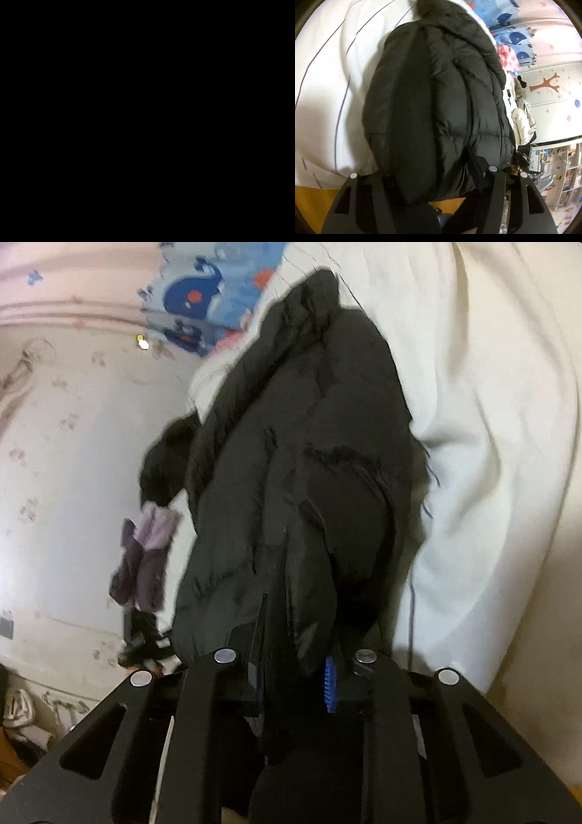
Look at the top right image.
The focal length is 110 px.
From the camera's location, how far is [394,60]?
3.31 inches

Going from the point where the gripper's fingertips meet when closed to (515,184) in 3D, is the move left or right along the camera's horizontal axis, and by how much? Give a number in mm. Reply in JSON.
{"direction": "right", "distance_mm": 58}

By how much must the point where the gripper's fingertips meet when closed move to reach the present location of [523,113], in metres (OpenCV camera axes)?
(0.692, -0.086, 0.577)

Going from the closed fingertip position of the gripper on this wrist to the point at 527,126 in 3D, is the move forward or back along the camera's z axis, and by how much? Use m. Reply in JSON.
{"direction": "forward", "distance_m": 0.550}

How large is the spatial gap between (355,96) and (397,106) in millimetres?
50

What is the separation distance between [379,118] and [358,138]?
38 millimetres

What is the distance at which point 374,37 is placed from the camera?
0.095m

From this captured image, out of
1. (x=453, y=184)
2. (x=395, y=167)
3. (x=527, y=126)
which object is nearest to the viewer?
(x=395, y=167)

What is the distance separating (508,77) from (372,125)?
3.898 ft

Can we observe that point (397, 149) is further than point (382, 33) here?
No

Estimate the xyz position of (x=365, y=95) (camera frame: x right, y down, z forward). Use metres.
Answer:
(-0.075, -0.025, 0.091)

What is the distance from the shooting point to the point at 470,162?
3.74 inches

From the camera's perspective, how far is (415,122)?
8.9 cm

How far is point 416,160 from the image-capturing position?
8.2cm

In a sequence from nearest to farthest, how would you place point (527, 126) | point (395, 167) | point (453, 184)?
point (395, 167)
point (453, 184)
point (527, 126)

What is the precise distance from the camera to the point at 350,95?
8.0 centimetres

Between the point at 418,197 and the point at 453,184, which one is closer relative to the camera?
the point at 418,197

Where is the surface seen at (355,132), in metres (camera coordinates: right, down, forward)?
(-0.082, 0.013, 0.082)

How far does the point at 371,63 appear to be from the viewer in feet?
0.311

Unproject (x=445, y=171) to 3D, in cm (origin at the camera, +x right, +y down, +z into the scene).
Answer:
(0.6, 4.7, 9.3)

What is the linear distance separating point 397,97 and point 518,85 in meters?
1.262

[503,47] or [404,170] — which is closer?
[404,170]

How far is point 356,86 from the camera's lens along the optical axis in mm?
84

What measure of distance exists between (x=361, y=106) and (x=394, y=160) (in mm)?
63

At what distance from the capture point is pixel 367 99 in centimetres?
8.1

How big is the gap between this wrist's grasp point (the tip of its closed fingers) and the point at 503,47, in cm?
102.4

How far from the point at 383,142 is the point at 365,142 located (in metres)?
0.034
